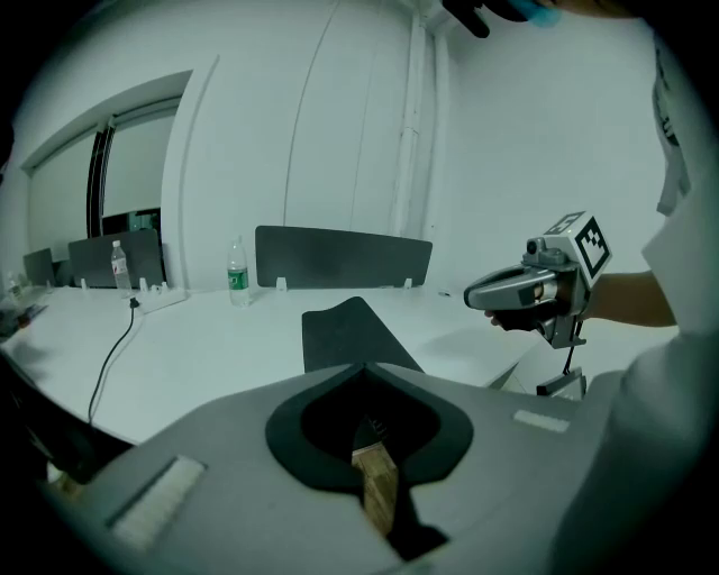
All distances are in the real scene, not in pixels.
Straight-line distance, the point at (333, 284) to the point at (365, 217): 14 inches.
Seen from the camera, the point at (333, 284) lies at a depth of 28 inches.
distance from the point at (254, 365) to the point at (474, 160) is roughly 53 inches
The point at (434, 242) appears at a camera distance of 34 inches.
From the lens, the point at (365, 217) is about 31 inches away.
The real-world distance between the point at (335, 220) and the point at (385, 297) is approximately 16 inches.
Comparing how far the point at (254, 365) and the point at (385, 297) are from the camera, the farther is the point at (385, 297).
